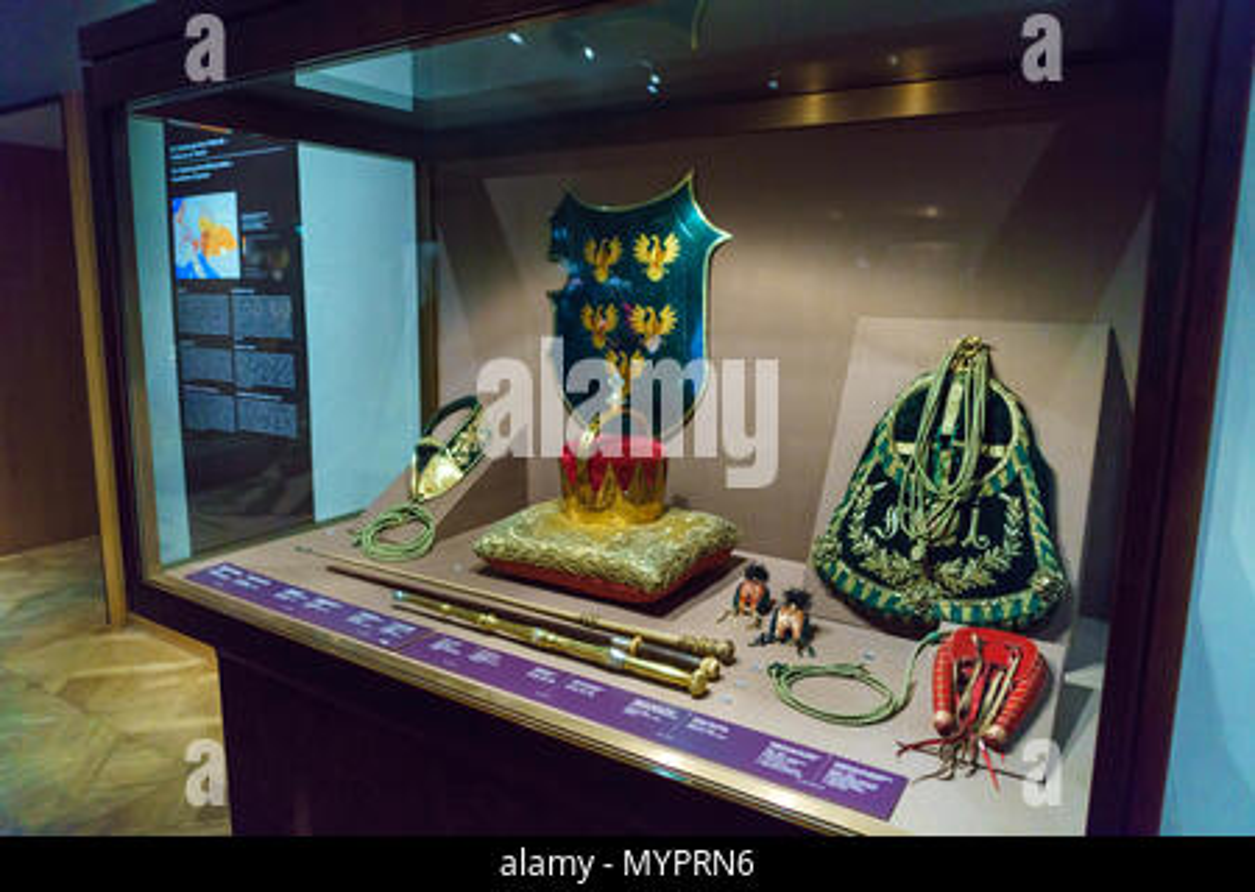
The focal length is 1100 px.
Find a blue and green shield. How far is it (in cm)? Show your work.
Position in the image: (634, 308)
Edge pixels: (634, 430), (637, 204)
Size in pixels = √((637 - 634)² + (430 - 204)²) = 226 px
True size ≈ 48.7 cm
Distance from the camera = focal length · true size / size in pixels = 1100 · 48.7 / 226 = 237.0 cm
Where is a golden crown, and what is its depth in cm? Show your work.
Position in the image: (614, 480)
Edge pixels: (564, 480), (665, 480)
Size in pixels = 665 - 564 = 101 px
True size ≈ 19.6 cm
Distance from the camera = focal length · true size / size in pixels = 1100 · 19.6 / 101 = 213.5 cm
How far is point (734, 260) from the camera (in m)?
2.220
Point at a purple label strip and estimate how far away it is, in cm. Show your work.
Position in the image: (587, 698)
Edge pixels: (196, 575), (899, 798)
Size in pixels = √((899 - 196)² + (798 - 575)²) = 738 px
True size ≈ 107.8 cm
Distance from the camera = focal length · true size / size in pixels = 1100 · 107.8 / 738 = 160.7 cm
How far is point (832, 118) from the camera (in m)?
2.028
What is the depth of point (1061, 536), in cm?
176.5
